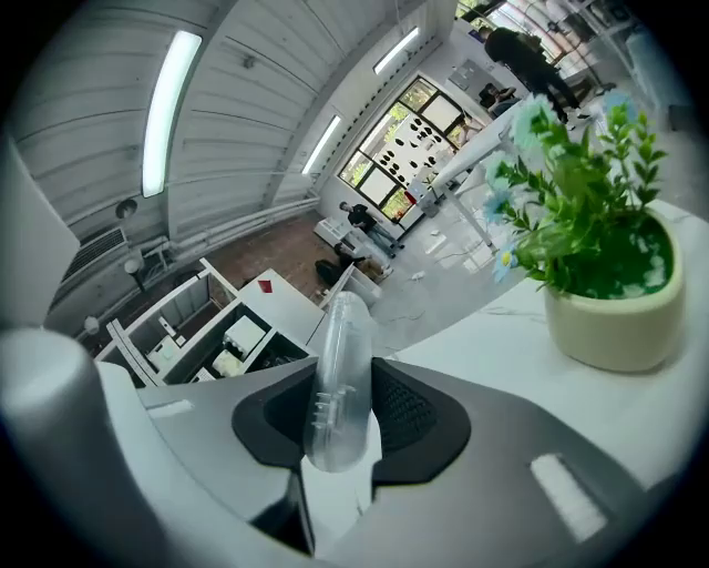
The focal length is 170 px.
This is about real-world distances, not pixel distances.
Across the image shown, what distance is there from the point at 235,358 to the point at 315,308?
978 millimetres

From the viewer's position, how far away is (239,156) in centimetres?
168.8

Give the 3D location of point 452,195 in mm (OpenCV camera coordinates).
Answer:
(822, -714, 1215)

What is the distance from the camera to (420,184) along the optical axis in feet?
11.299

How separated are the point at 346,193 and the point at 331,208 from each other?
0.623 metres

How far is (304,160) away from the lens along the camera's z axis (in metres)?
3.086

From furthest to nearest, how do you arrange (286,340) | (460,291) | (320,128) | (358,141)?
(358,141), (320,128), (286,340), (460,291)

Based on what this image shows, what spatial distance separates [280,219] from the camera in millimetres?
3360

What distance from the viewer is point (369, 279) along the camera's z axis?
10.203 feet

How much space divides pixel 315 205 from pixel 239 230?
2856 millimetres

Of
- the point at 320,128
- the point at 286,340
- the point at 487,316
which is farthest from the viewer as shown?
the point at 320,128

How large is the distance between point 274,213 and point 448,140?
4475 mm

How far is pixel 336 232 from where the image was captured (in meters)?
4.020

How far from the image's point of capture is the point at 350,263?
3.401 m

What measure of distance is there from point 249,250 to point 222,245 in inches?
18.04

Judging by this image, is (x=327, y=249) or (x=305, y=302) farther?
(x=327, y=249)

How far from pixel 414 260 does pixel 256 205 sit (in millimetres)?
3175

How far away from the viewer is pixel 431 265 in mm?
2068

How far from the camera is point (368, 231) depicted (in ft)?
12.343

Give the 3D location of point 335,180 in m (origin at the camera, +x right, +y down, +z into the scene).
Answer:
(-0.591, -2.878, 4.391)

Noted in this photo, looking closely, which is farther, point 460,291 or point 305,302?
point 305,302

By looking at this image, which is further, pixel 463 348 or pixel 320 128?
pixel 320 128

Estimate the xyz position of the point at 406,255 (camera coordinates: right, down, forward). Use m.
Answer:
(1.009, -0.486, 3.245)
